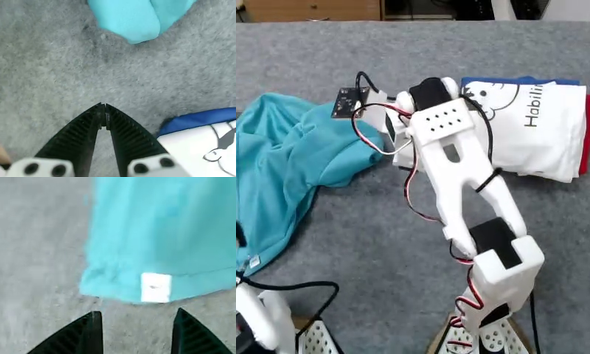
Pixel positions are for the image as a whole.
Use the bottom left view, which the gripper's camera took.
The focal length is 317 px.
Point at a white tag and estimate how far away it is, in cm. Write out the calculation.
Pixel: (156, 287)
Endpoints: (142, 287), (170, 287)
Apparent size = 170 - 142 = 28 px
Actual size ≈ 1.7 cm
Depth = focal length · actual size / apparent size = 317 · 1.7 / 28 = 19.2 cm
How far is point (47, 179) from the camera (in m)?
0.172
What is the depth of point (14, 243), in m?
0.185
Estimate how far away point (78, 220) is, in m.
0.179
